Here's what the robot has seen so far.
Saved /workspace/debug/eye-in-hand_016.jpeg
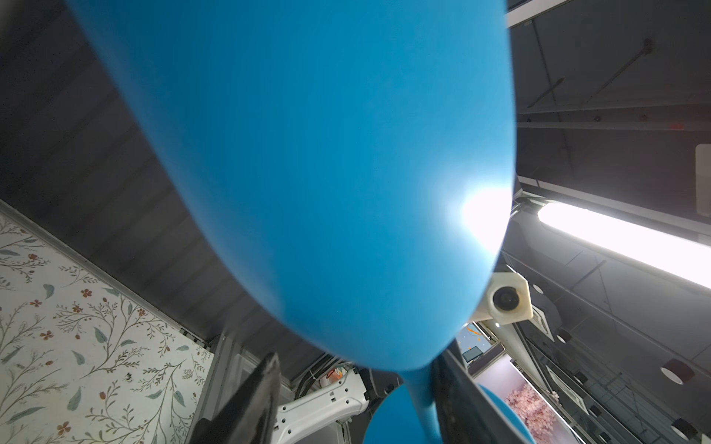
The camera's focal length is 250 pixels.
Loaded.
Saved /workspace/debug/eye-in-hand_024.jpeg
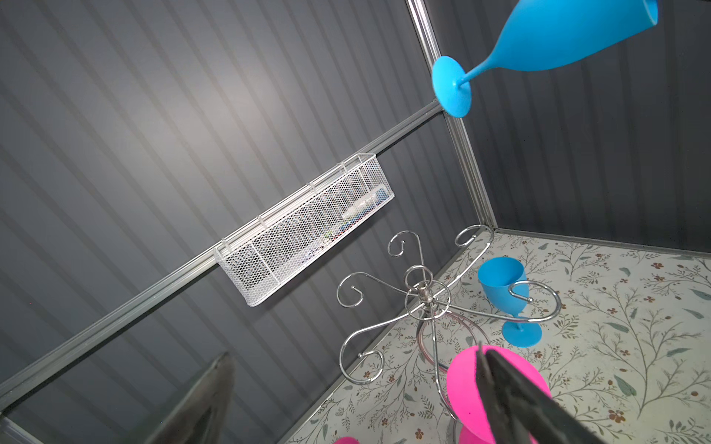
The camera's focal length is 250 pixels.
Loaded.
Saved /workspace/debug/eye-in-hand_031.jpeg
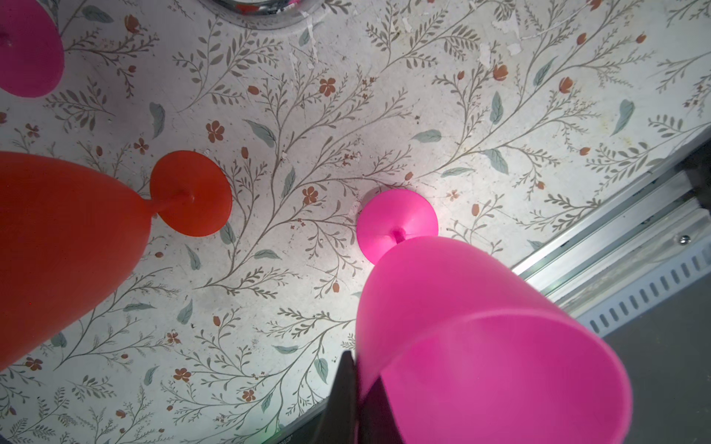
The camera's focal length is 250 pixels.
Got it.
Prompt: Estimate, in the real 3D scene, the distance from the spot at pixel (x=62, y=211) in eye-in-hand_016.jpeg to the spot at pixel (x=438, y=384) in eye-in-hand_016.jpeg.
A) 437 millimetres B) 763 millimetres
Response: B

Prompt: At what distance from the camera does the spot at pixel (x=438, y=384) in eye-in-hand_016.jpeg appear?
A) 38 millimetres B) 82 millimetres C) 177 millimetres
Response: B

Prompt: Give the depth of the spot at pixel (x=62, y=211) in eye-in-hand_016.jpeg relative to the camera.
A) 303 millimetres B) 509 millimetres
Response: B

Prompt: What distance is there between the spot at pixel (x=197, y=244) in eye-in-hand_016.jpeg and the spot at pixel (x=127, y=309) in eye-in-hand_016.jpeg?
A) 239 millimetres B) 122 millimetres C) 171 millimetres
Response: C

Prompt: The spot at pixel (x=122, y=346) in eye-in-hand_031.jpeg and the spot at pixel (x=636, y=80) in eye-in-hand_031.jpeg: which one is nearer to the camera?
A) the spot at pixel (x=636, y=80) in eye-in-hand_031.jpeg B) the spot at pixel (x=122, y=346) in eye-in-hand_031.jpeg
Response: A

